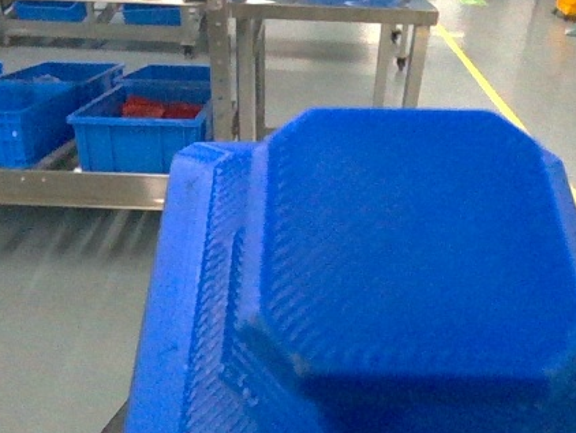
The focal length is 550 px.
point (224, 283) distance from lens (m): 0.08
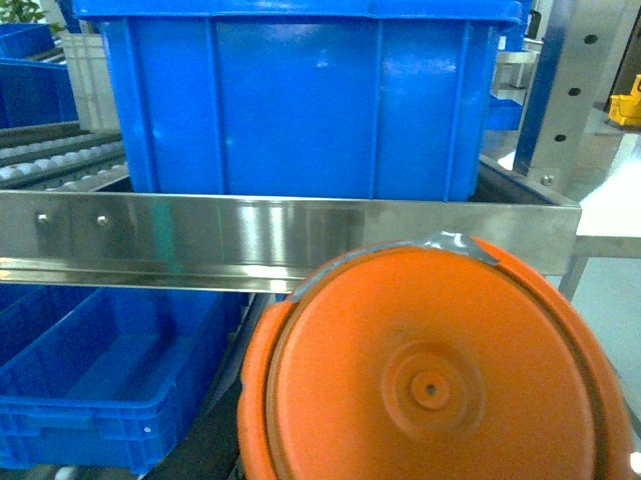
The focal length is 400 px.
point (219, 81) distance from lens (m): 0.34
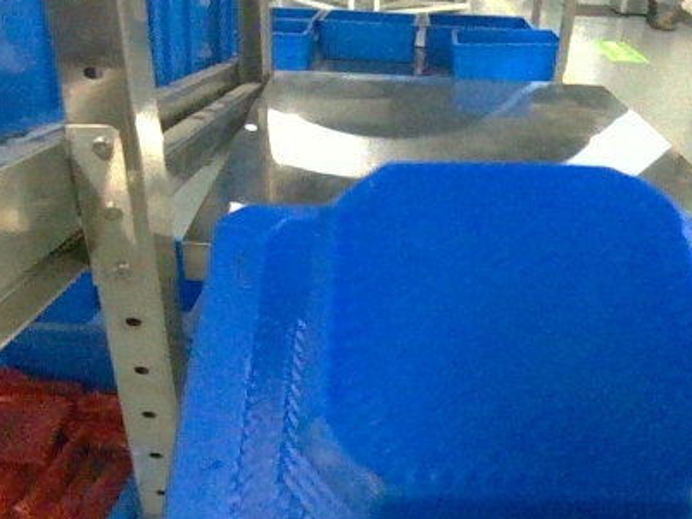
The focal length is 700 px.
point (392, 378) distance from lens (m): 0.06
